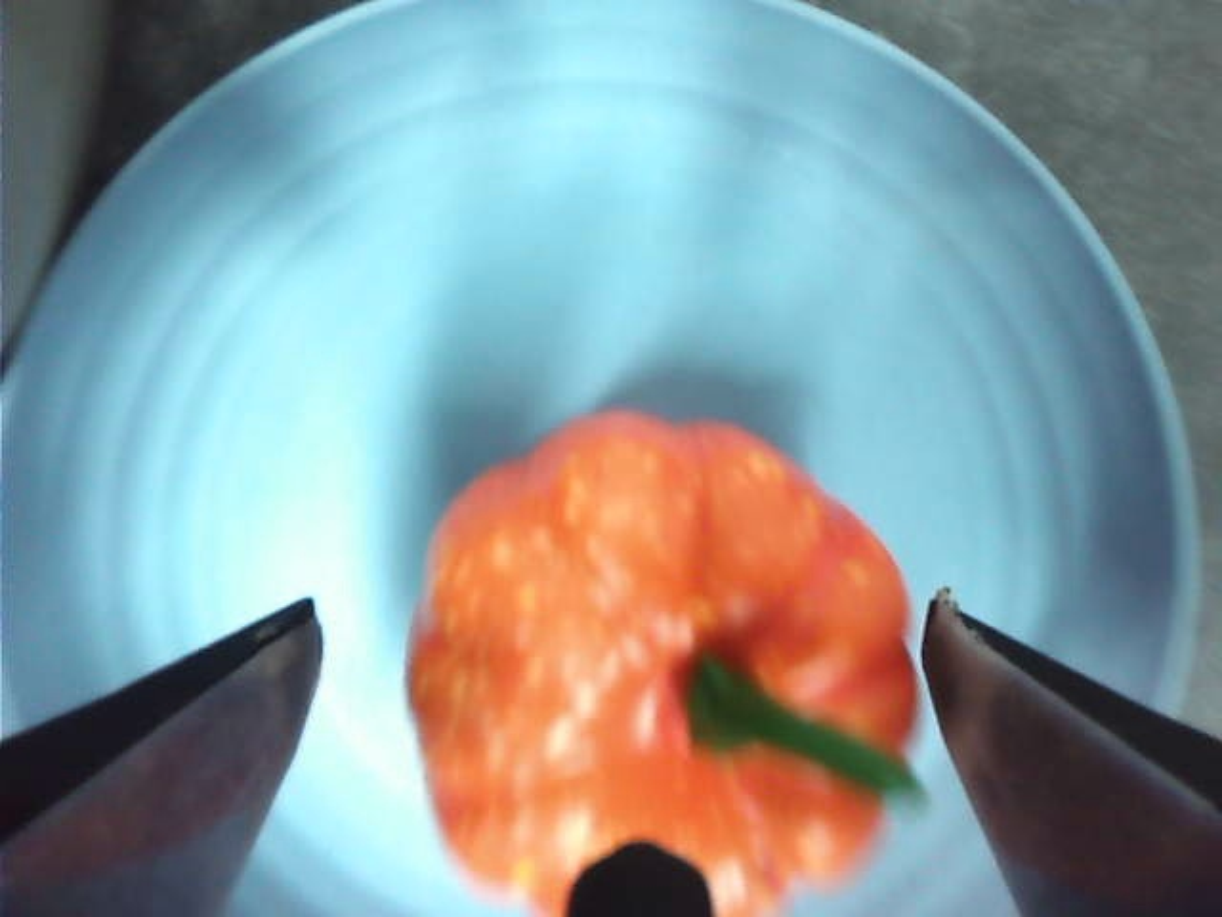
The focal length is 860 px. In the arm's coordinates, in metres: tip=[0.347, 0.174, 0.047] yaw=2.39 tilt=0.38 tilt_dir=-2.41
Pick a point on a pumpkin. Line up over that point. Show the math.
Pumpkin: pixel (657, 650)
Spot straight below the gripper: (625, 622)
Error right in the picture ≈ 0.004 m
Error up in the picture ≈ 0.001 m
Picture right, in the arm's axes = (cos(yaw), sin(yaw)) = (cos(2.39), sin(2.39)) = (-0.731, 0.683)
Picture up, in the arm's axes = (-sin(yaw), cos(yaw)) = (-0.683, -0.731)
Move = error right × picture right + error up × picture up = 0.004 × (-0.731, 0.683) + 0.001 × (-0.683, -0.731) = (-0.004, 0.002) m
New position = tip + move = (0.347, 0.174) + (-0.004, 0.002) = (0.343, 0.176) m
Distance to move = √((-0.004)² + 0.002²) = 0.004 m
Lined up to begin with (within 0.02 m)? 0.004 < 0.02, so yes
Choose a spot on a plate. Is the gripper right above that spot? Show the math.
Plate: pixel (571, 230)
Spot straight below the gripper: (625, 622)
Error right in the picture ≈ -0.010 m
Error up in the picture ≈ 0.069 m
Picture right, in the arm's axes = (cos(yaw), sin(yaw)) = (cos(2.39), sin(2.39)) = (-0.731, 0.683)
Picture up, in the arm's axes = (-sin(yaw), cos(yaw)) = (-0.683, -0.731)
Move = error right × picture right + error up × picture up = -0.010 × (-0.731, 0.683) + 0.069 × (-0.683, -0.731) = (-0.040, -0.057) m
New position = tip + move = (0.347, 0.174) + (-0.040, -0.057) = (0.307, 0.117) m
Distance to move = √((-0.040)² + (-0.057)²) = 0.070 m
Lined up (within 0.02 m)? 0.070 ≥ 0.02, so no
